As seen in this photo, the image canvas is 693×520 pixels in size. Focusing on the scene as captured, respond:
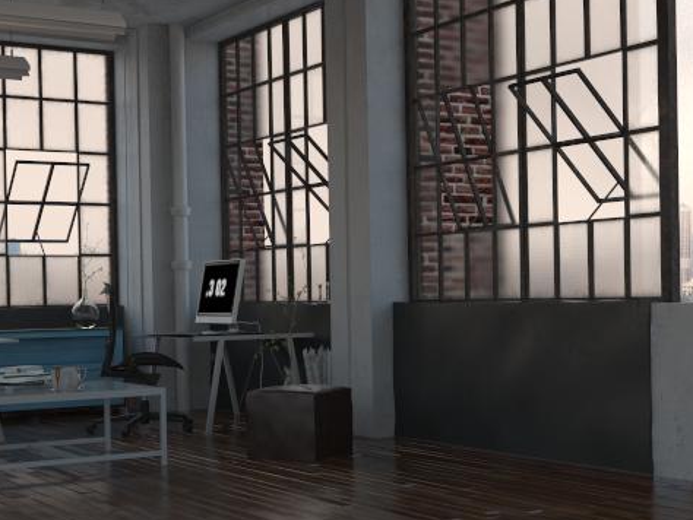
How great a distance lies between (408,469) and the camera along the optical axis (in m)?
7.02

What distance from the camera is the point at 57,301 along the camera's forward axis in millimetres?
11613

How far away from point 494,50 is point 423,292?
5.64 feet

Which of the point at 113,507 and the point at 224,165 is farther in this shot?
the point at 224,165

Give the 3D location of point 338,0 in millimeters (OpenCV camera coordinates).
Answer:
(-47, -1777, 9014)

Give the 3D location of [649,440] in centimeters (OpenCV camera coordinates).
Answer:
(155, 92, 648)

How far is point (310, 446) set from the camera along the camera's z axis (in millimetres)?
7537

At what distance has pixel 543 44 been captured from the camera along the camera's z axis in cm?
753

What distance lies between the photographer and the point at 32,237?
11817 mm

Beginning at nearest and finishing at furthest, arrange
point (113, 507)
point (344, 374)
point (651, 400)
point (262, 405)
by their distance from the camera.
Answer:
point (113, 507) < point (651, 400) < point (262, 405) < point (344, 374)

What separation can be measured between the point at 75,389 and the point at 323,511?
2380 millimetres

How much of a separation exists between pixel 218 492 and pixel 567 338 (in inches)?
82.3

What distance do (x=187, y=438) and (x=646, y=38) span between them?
4.18m

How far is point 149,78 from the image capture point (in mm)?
11185

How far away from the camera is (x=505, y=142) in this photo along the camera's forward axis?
7862 millimetres

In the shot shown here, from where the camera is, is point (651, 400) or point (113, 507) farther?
point (651, 400)

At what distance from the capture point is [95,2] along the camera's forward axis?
10380 mm

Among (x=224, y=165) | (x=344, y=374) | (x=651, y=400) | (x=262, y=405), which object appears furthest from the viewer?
(x=224, y=165)

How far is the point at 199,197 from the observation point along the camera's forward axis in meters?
11.4

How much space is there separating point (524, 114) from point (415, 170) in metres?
1.24

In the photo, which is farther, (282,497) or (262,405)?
(262,405)

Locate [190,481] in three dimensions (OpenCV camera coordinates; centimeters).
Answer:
(-80, 115, 683)

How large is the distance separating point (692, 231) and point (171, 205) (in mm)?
30470
